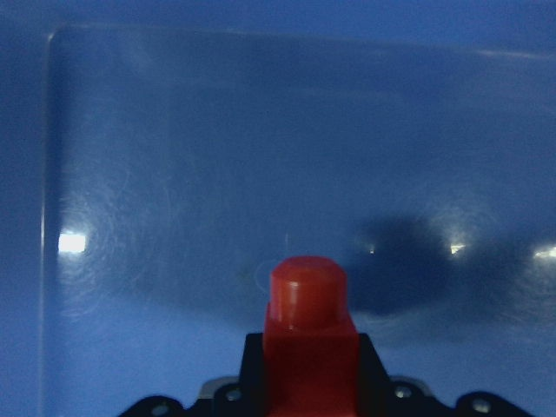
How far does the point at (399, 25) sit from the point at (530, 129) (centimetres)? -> 7.4
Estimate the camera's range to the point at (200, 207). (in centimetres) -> 18.9
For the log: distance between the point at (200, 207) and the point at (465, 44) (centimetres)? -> 13.7
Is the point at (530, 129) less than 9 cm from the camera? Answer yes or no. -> no
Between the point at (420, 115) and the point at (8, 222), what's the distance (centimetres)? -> 19.2
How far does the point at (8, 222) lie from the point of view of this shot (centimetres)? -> 18.1
